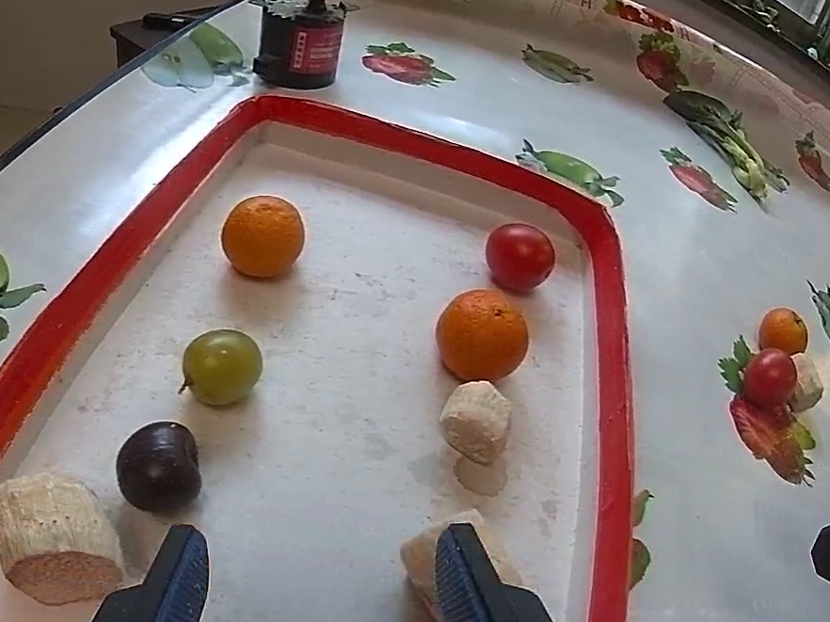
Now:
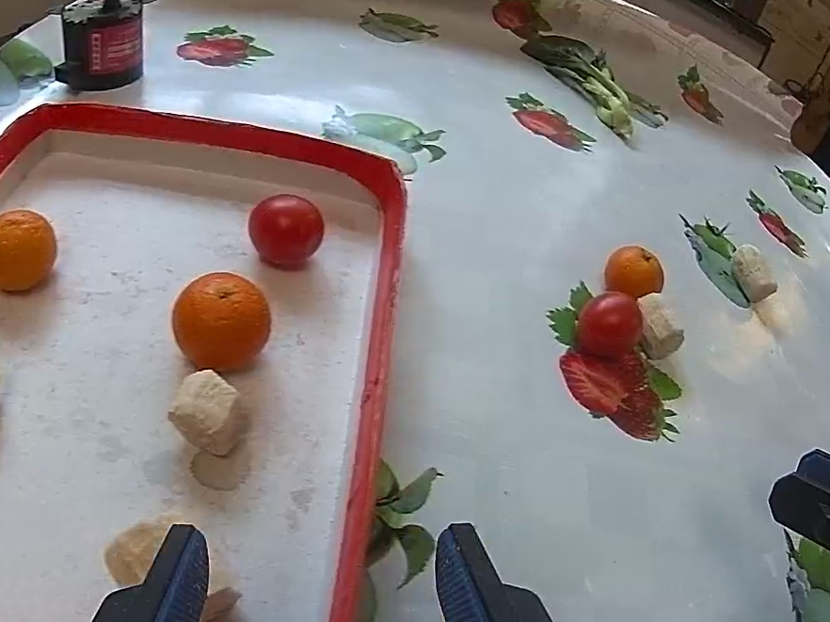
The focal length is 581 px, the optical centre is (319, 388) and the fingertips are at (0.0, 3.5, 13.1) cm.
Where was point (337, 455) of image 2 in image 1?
[575, 472]
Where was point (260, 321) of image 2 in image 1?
[524, 341]
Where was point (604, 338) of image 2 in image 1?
[765, 389]
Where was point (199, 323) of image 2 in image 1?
[475, 336]
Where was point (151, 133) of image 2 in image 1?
[375, 140]
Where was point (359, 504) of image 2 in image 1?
[617, 518]
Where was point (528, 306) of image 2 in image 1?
[701, 353]
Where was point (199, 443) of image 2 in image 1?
[466, 449]
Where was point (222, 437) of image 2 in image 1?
[498, 445]
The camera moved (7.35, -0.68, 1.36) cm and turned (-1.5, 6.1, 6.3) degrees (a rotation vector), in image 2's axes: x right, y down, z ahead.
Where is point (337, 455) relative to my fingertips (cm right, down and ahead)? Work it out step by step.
Match in image 1: (575, 472)
Lens distortion: too large to triangulate
Depth by eye ~ 20.6 cm
Right of the camera = (x - centre x) * depth / focal length = (337 - 319) * 20.6 / 581 = 0.6 cm
Down from the camera = (y - centre y) * depth / focal length = (455 - 388) * 20.6 / 581 = 2.4 cm
From the fingertips = (right, down, depth) - fingertips = (0.6, 2.4, 20.6) - (0.0, 3.5, 13.1) = (0.6, -1.1, 7.5) cm
Between the fingers? no
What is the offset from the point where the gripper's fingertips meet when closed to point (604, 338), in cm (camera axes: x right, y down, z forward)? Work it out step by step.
Match in image 1: (765, 389)
Lens distortion: too large to triangulate
Depth by eye ~ 24.7 cm
Right of the camera ~ 13.3 cm
Down from the camera ~ -2.3 cm
From the fingertips = (right, down, depth) - fingertips = (13.3, -2.3, 24.7) - (0.0, 3.5, 13.1) = (13.3, -5.8, 11.6) cm
Between the fingers? no
